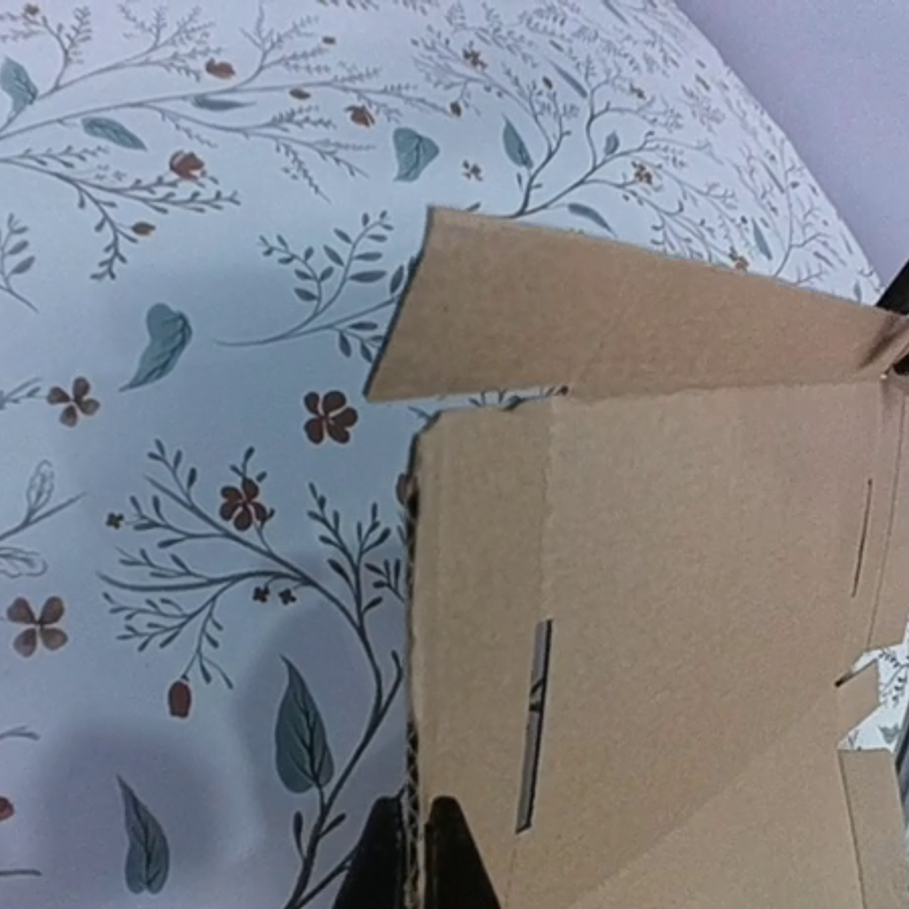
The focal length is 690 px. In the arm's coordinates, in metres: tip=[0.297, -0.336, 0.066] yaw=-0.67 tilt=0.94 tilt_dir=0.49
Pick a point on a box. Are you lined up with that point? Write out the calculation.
Box: at (665, 550)
Where the gripper would land if lowered vertically: (282, 798)
Gap right in the picture ≈ 0.070 m
Gap up in the picture ≈ 0.055 m
Picture right, in the arm's axes = (cos(yaw), sin(yaw)) = (cos(-0.67), sin(-0.67)) = (0.784, -0.621)
Picture up, in the arm's axes = (-sin(yaw), cos(yaw)) = (0.621, 0.784)
Move = gap right × picture right + gap up × picture up = 0.070 × (0.784, -0.621) + 0.055 × (0.621, 0.784) = (0.089, 0.000) m
New position = tip + move = (0.297, -0.336) + (0.089, 0.000) = (0.386, -0.336) m
Distance to move = √(0.089² + 0.000²) = 0.089 m
Lined up (within 0.02 m)? 0.089 ≥ 0.02, so no
